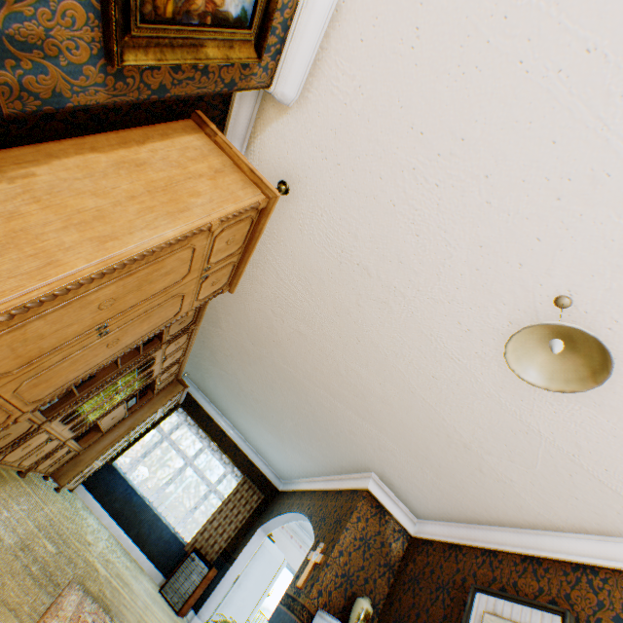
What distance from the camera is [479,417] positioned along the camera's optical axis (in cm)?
320

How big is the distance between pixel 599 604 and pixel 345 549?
2894 millimetres

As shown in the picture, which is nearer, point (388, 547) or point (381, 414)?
point (381, 414)

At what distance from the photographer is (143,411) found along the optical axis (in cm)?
614

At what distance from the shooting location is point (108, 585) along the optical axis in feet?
11.9

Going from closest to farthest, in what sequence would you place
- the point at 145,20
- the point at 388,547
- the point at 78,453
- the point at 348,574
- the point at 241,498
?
1. the point at 145,20
2. the point at 348,574
3. the point at 388,547
4. the point at 78,453
5. the point at 241,498

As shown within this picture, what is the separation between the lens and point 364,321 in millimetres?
3445

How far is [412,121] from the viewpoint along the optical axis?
7.07 feet

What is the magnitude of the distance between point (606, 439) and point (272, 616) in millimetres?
4752

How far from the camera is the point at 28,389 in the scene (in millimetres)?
1988

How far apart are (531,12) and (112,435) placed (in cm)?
741

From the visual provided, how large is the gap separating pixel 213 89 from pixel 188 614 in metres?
9.12

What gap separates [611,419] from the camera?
242 cm

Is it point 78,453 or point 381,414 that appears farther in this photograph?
point 78,453

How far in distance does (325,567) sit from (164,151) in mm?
5347

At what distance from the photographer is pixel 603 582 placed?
9.51 ft

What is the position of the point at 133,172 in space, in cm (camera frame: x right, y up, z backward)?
(-112, 87, -196)

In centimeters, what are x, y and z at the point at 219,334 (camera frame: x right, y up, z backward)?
(-173, -43, -586)

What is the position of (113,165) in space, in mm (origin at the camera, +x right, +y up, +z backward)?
(-1217, 894, -1914)

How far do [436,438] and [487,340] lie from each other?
1.68 metres

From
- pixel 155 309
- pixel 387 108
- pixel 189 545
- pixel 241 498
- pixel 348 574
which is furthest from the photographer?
pixel 241 498

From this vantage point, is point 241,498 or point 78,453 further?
point 241,498

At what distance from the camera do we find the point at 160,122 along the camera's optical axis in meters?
2.32
